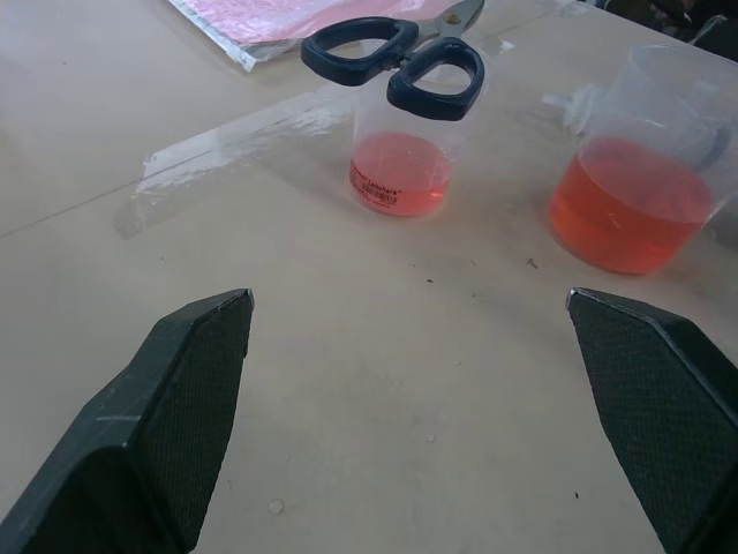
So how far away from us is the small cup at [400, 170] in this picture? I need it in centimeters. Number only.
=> 26.0
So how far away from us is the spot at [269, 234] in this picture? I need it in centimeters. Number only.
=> 24.6
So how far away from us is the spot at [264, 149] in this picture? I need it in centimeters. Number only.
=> 29.8
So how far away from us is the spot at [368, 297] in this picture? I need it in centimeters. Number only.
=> 22.8
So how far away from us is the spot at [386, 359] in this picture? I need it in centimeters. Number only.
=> 20.4
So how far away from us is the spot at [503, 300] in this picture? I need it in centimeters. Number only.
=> 24.2
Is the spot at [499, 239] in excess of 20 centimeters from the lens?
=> Yes.
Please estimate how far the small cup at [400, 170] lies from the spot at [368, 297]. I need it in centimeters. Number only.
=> 8.0
